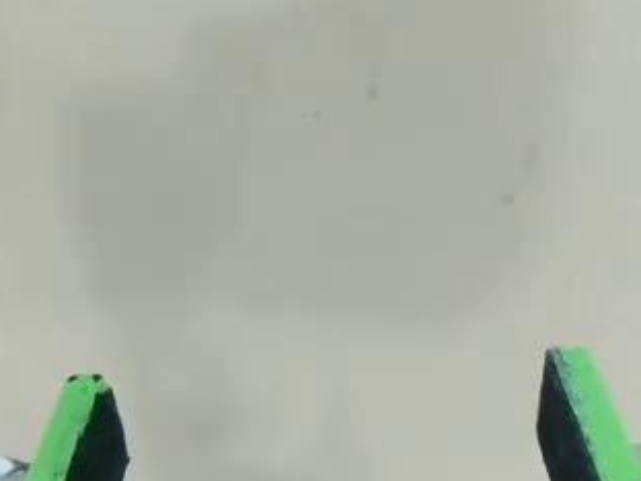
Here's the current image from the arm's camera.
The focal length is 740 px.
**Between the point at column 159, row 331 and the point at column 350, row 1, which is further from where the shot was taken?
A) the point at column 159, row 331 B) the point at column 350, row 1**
A)

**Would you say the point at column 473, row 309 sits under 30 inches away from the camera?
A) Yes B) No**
A)

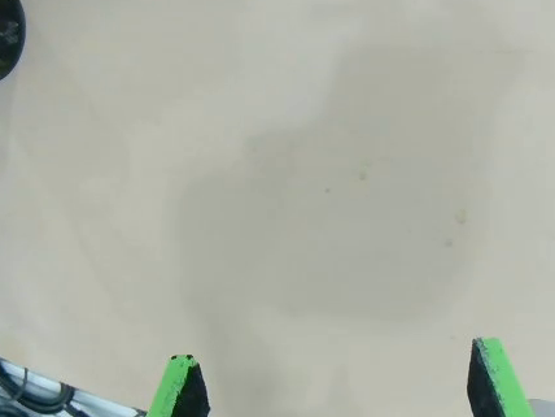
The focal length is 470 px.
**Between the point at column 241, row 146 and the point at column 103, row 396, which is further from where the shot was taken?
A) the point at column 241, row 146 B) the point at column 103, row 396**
B)

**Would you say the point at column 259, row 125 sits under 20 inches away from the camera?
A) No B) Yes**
B)

